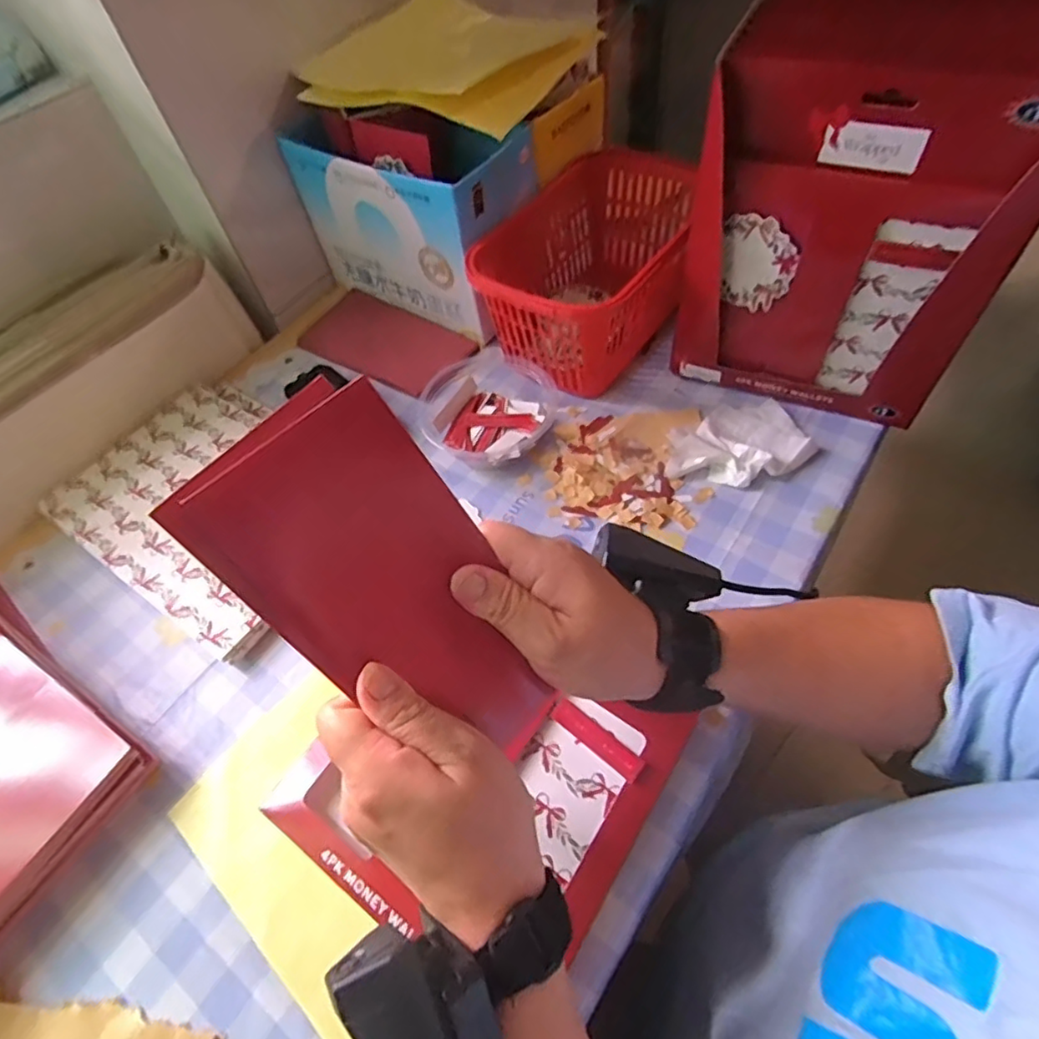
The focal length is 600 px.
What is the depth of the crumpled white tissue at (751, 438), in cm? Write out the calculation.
Endpoints: (666, 463), (818, 447)
Real size ≈ 12.4 cm
Size in pixels = sqrt((818 - 666)^2 + (463 - 447)^2) = 153 px
Depth = focal length * real size / size in pixels = 600 * 12.4 / 153 = 48.6 cm
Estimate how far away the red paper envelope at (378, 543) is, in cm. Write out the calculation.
Endpoints: (244, 437), (537, 730)
Real size ≈ 18.8 cm
Size in pixels = sqrt((537 - 244)^2 + (730 - 437)^2) = 414 px
Depth = focal length * real size / size in pixels = 600 * 18.8 / 414 = 27.2 cm
